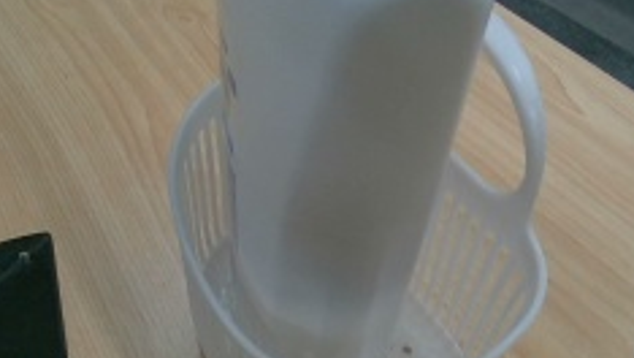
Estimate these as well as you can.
Prompt: From the camera, how far is the bottle near (x=348, y=123)? (in millimeters) A rough figure will do.
Response: 104 millimeters

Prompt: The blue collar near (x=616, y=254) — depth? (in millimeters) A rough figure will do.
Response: not in frame

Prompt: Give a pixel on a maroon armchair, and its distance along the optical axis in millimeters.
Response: not visible

